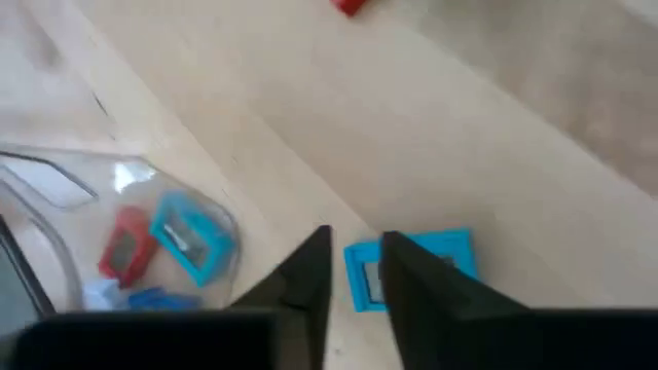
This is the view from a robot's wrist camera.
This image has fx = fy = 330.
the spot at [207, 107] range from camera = 22.4cm.
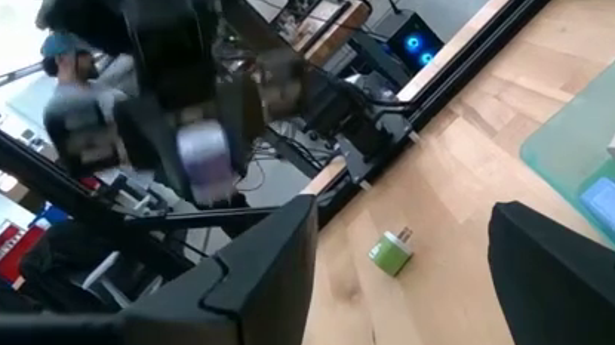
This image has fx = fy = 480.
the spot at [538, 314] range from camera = 8.0cm.
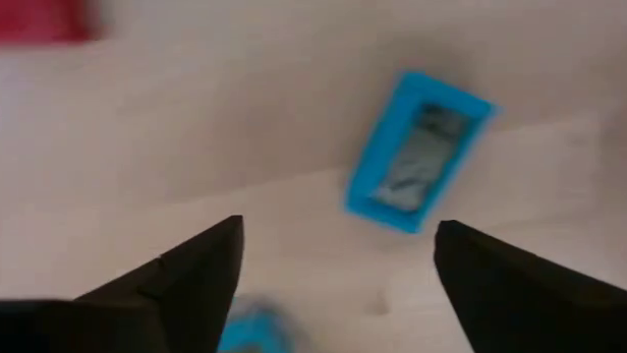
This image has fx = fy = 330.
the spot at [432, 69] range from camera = 13.2cm.
